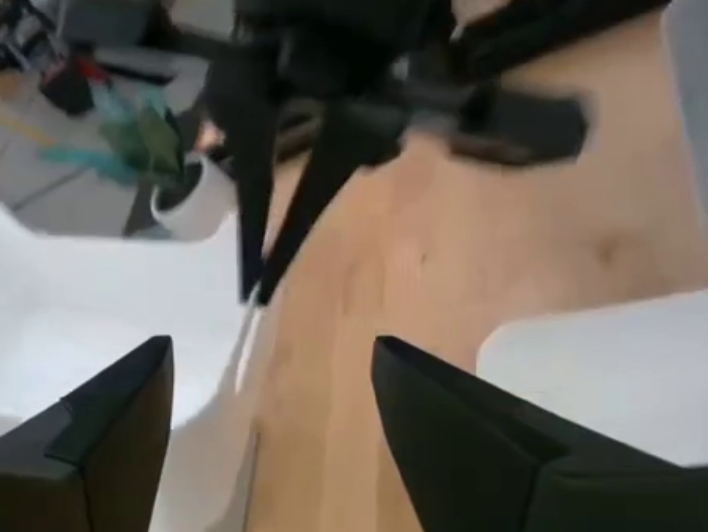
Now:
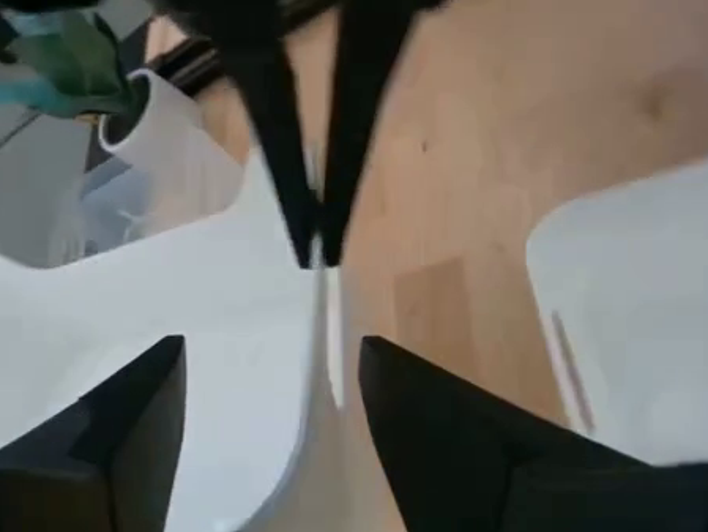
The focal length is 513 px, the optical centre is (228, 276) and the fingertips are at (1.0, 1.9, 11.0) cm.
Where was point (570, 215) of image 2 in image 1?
[512, 332]
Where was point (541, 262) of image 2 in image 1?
[488, 366]
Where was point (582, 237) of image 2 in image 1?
[524, 351]
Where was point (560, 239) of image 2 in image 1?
[504, 349]
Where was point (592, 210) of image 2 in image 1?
[529, 331]
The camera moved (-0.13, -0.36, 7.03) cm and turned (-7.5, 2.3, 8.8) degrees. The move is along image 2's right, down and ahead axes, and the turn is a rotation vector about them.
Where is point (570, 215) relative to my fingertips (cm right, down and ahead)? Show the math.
Same point in image 1: (512, 332)
Lens distortion: small
With the camera's turn undone = (512, 332) rotated by (7.5, -2.3, -8.8) degrees = (486, 223)
Disparity in x = 486 - 570 = -84 px
Pixels from centre = 486 - 228 = 258 px
Depth = (focal length * move right - pixels from centre * move ahead) / disparity = (513 * (-0.13) - 258 * 7.03) / (-84) = (-66.69 - 1813.74) / (-84) = -1880.43 / (-84) = 22.4 cm
Right of the camera ~ 15.1 cm
Down from the camera ~ -2.7 cm
Offset = (right, down, depth) - fingertips = (15.1, -2.7, 22.4) - (1.0, 1.9, 11.0) = (14.1, -4.6, 11.4) cm
Between the fingers? no
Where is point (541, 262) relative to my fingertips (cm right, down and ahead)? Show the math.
Same point in image 1: (488, 366)
Lens distortion: small
With the camera's turn undone = (488, 366) rotated by (7.5, -2.3, -8.8) degrees = (466, 259)
Disparity in x = 466 - 541 = -75 px
Pixels from centre = 466 - 228 = 238 px
Depth = (focal length * move right - pixels from centre * move ahead) / disparity = (513 * (-0.13) - 238 * 7.03) / (-75) = (-66.69 - 1673.14) / (-75) = -1739.83 / (-75) = 23.2 cm
Right of the camera = (x - centre x) * depth / focal length = (541 - 228) * 23.2 / 513 = 14.2 cm
Down from the camera = (y - centre y) * depth / focal length = (262 - 276) * 23.2 / 513 = -0.6 cm
Offset = (right, down, depth) - fingertips = (14.2, -0.6, 23.2) - (1.0, 1.9, 11.0) = (13.2, -2.5, 12.2) cm
Between the fingers? no
